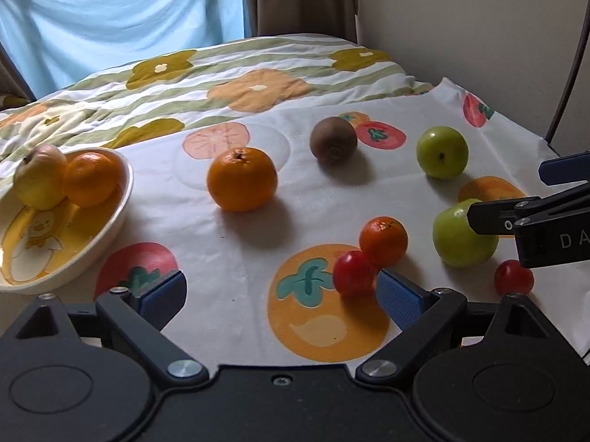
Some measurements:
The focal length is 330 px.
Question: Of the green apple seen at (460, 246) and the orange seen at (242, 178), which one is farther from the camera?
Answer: As for the orange seen at (242, 178) and the green apple seen at (460, 246), the farther away is the orange.

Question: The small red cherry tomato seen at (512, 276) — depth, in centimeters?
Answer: The depth of the small red cherry tomato seen at (512, 276) is 19.7 centimeters.

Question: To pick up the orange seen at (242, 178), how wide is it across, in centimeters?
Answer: A gripper closing on the orange seen at (242, 178) needs an opening of about 6.0 centimeters.

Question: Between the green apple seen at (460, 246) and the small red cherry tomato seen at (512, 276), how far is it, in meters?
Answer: Going straight from the small red cherry tomato seen at (512, 276) to the green apple seen at (460, 246) covers 0.050 meters.

